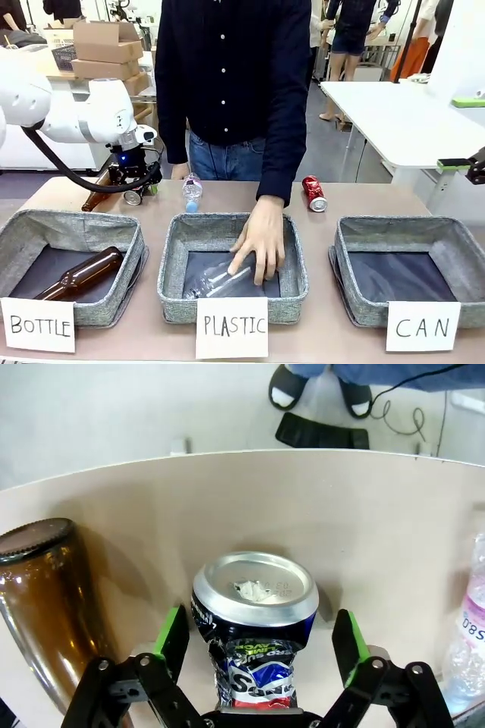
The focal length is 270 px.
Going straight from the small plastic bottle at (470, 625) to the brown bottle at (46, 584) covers 0.229m.
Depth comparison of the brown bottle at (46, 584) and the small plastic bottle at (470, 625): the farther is the small plastic bottle.
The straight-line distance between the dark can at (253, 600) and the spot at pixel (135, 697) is 0.062m.
